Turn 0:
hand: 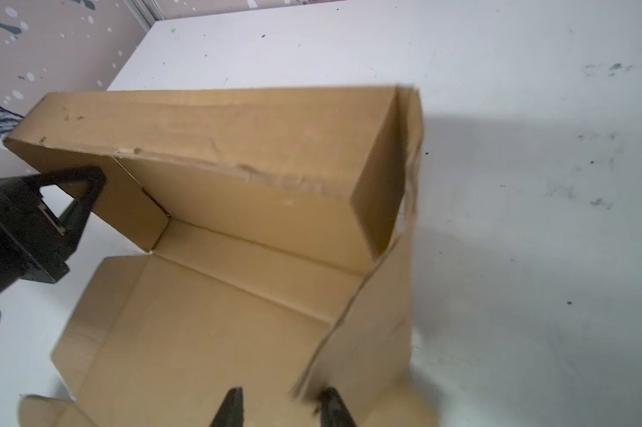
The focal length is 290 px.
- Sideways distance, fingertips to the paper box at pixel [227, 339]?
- It comes to 46 mm to the left.
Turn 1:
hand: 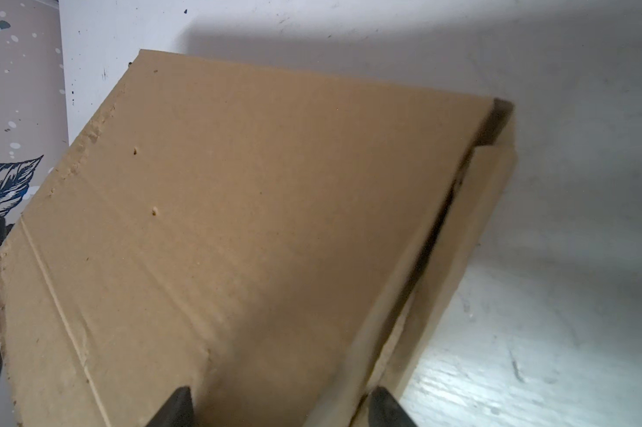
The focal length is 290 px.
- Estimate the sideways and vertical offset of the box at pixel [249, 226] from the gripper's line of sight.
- Move the gripper 11 mm to the left and 39 mm up.
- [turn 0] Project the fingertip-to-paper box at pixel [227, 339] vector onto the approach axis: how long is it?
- 132 mm more.
